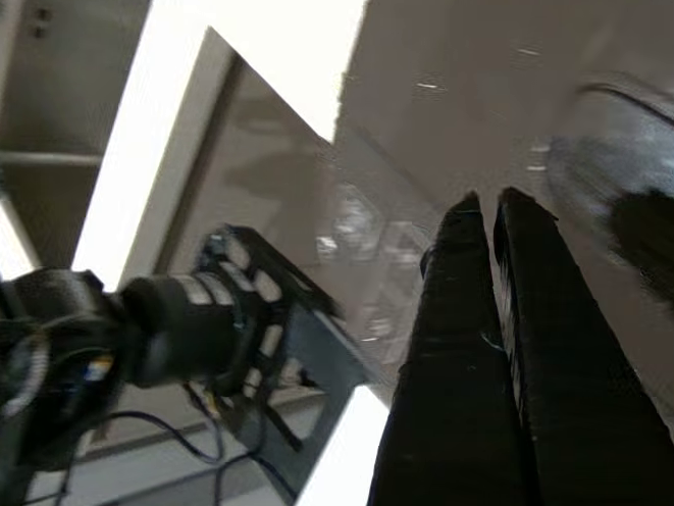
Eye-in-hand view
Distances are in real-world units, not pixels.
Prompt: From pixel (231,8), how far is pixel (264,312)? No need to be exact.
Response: Best guess: 11 in.

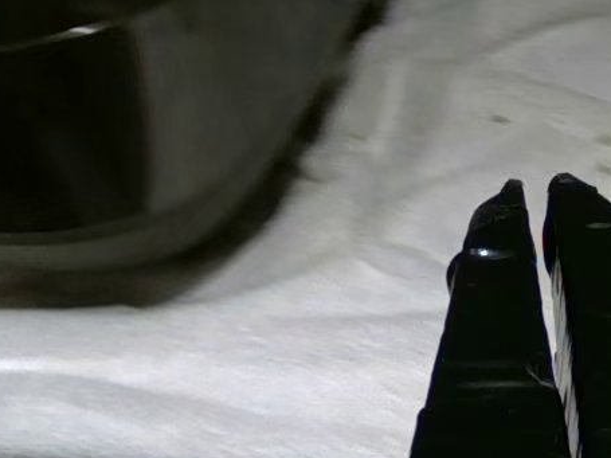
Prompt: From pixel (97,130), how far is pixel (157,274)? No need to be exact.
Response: Best guess: 4 in.

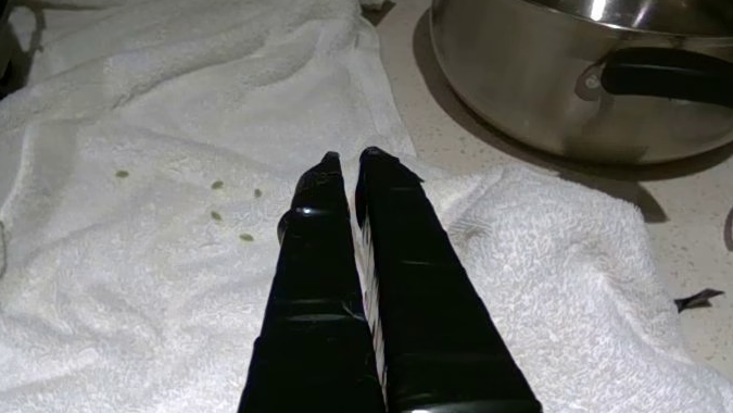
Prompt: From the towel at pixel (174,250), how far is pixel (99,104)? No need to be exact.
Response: Best guess: 6 in.

